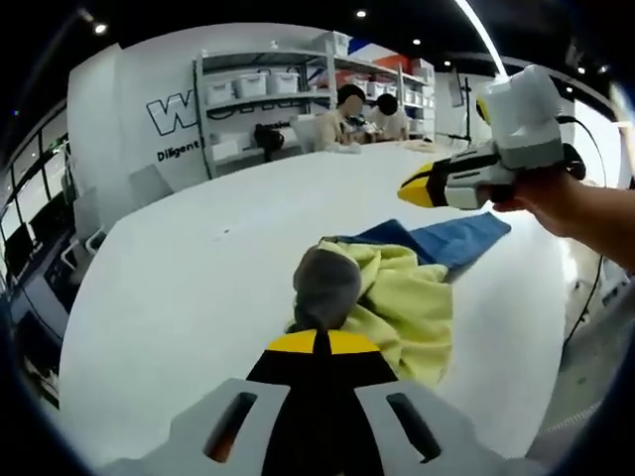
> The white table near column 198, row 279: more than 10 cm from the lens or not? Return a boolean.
True
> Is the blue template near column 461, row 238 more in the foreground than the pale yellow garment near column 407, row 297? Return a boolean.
False
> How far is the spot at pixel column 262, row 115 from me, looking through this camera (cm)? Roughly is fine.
232
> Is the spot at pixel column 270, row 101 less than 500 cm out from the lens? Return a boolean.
True
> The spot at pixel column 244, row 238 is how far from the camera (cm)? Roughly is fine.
38
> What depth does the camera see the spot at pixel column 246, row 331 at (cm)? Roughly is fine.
21
